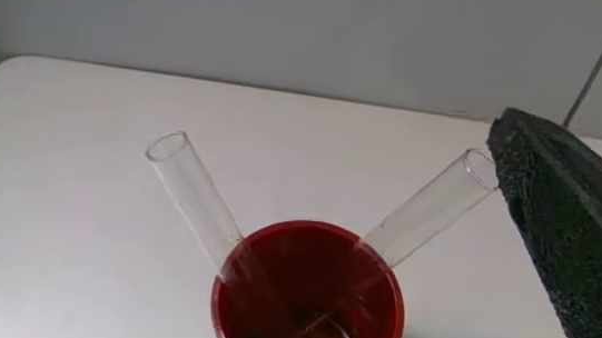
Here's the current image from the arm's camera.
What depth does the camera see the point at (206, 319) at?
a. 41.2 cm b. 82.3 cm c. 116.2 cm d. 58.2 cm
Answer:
a.
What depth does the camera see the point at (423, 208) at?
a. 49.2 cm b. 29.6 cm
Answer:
b.
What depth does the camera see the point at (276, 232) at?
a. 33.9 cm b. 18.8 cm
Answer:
a.
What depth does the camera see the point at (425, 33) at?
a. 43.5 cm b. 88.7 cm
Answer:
a.
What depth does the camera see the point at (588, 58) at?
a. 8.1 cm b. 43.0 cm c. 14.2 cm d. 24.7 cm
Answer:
b.
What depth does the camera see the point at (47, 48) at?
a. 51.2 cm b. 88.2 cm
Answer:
a.
